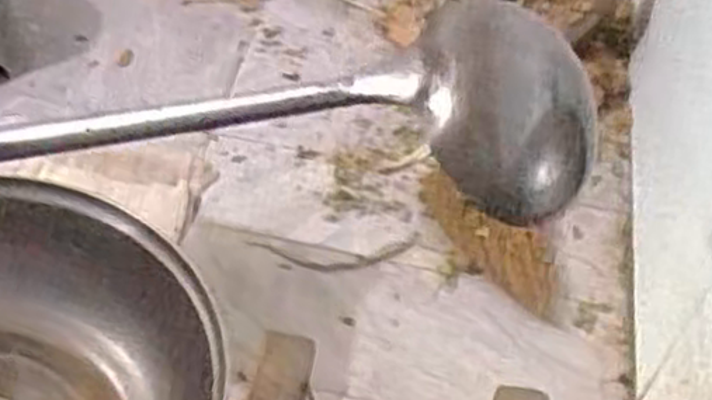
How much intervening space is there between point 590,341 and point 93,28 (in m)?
1.15

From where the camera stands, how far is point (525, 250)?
164.3 centimetres

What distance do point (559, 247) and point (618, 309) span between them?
0.440 feet

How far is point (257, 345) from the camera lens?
0.92m

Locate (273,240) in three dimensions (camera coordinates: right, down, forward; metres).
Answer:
(-0.135, 0.066, 1.625)

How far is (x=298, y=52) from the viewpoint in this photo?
78.31 inches

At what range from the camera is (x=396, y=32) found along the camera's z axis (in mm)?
2077

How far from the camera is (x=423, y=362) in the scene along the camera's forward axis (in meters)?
1.52

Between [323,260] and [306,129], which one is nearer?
[323,260]

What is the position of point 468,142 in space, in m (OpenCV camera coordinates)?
(0.049, -0.025, 0.444)

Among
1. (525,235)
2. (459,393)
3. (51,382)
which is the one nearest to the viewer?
(51,382)

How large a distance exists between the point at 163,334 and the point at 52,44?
1369 millimetres

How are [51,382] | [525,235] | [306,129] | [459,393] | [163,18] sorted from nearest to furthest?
[51,382]
[459,393]
[525,235]
[306,129]
[163,18]

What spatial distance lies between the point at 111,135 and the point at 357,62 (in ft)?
5.27

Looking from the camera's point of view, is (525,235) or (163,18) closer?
(525,235)

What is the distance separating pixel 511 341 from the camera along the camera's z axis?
1.55 m

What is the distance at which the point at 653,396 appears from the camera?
1.44 meters

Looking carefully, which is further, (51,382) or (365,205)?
(365,205)

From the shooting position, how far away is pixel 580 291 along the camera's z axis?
5.274ft

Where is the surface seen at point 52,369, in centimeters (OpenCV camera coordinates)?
(-18.0, 10.1, 58.8)

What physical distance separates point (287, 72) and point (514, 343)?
28.53 inches

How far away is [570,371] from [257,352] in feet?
2.42

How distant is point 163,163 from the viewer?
1.30m
